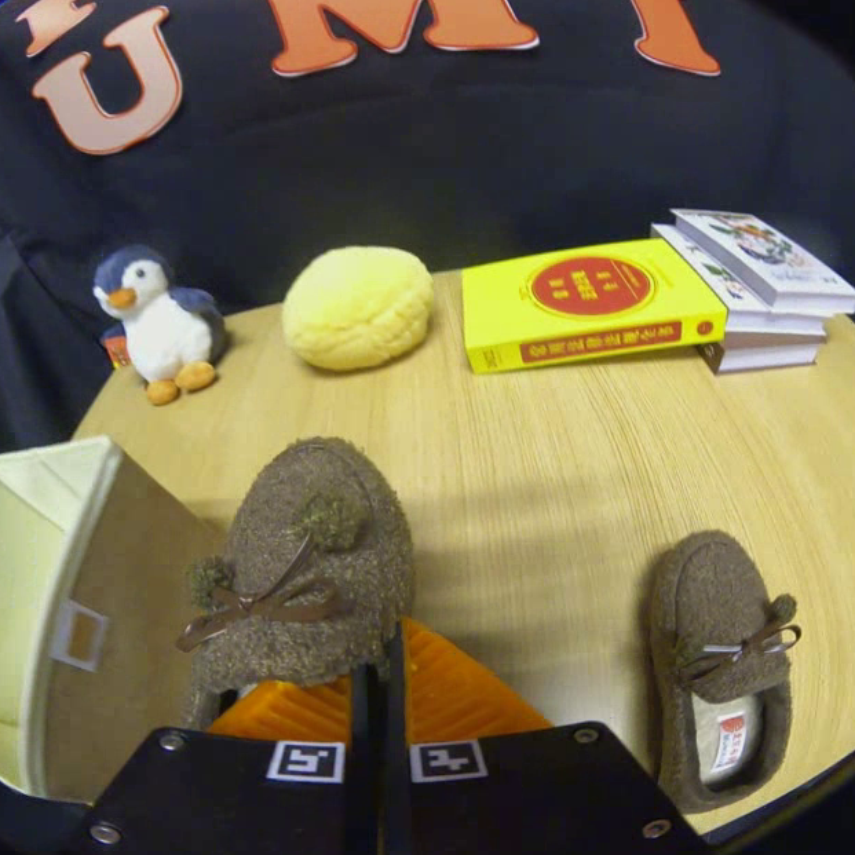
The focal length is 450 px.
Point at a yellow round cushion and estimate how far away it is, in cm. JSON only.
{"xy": [357, 307], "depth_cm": 41.7}
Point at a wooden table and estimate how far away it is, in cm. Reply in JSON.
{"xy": [561, 478], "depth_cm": 33.4}
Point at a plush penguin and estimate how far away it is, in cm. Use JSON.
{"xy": [157, 324], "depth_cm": 50.0}
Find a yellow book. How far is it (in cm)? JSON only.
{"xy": [589, 302], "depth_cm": 39.0}
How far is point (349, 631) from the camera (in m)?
0.111
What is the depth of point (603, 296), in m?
0.388
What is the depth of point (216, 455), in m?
0.458
